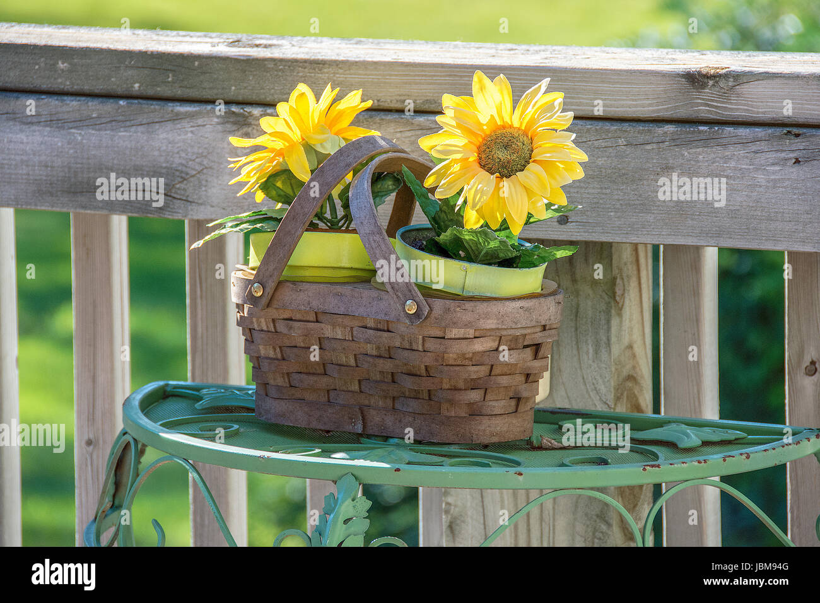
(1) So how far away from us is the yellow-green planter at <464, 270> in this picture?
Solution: Close to 81.5 centimetres.
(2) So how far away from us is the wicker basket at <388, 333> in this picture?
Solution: Close to 82.6 centimetres.
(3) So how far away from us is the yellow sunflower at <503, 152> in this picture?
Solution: Close to 80.2 centimetres.
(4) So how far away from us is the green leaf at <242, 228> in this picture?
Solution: Close to 87.7 centimetres.
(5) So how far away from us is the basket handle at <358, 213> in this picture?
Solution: Close to 81.0 centimetres.
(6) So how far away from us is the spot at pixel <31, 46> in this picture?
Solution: Close to 103.9 centimetres.
